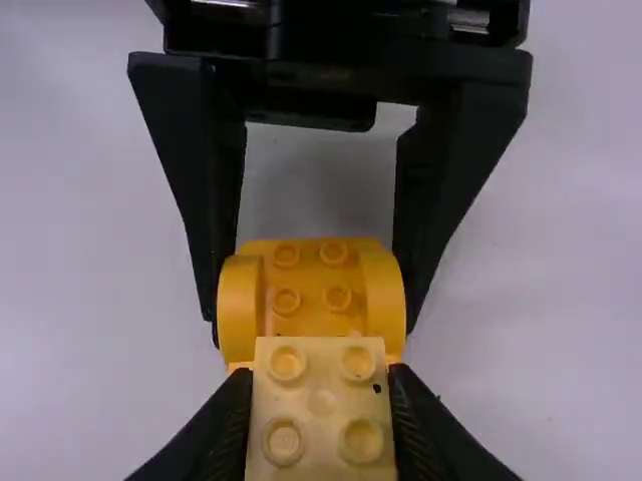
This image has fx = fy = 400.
From the camera's viewpoint, the closer of the spot at pixel 400,125 and the spot at pixel 294,225 is the spot at pixel 294,225.
The depth of the spot at pixel 104,39 minus the depth of the spot at pixel 271,366 comes out to 5 inches.
The spot at pixel 104,341 has a depth from the camera of 6 inches.
The spot at pixel 567,357 has a depth from the camera of 6 inches.
